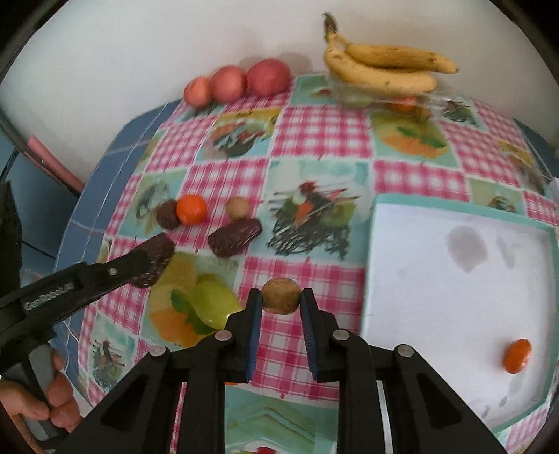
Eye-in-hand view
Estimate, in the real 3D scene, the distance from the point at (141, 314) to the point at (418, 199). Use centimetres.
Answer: 32.4
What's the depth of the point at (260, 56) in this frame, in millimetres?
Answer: 313
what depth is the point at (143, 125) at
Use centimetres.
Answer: 42.9
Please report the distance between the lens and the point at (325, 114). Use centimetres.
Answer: 26.2
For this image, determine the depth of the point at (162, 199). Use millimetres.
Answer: 275
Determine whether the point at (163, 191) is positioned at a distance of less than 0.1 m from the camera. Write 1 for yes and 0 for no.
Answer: 0
